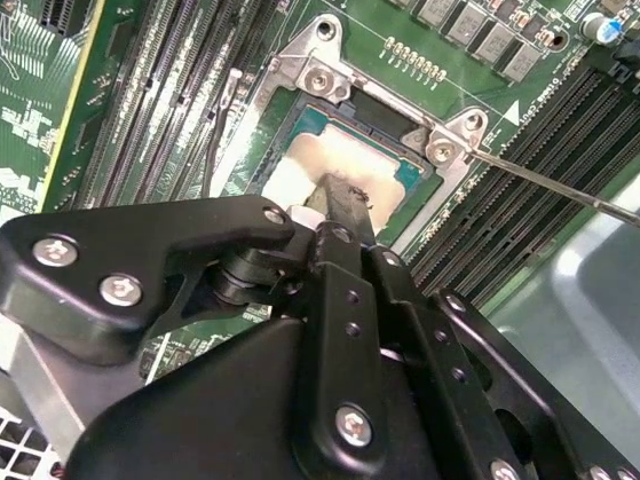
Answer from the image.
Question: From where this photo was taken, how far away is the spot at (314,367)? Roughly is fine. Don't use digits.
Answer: seven centimetres

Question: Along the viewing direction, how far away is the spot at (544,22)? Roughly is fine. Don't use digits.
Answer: thirteen centimetres

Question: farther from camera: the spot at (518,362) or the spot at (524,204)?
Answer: the spot at (524,204)

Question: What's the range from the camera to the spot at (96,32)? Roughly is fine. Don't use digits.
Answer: ten centimetres

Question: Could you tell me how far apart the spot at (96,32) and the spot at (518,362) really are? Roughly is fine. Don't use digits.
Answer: twelve centimetres

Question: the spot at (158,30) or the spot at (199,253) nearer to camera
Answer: the spot at (199,253)

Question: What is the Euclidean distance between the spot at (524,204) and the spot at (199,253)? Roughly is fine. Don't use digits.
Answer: twelve centimetres

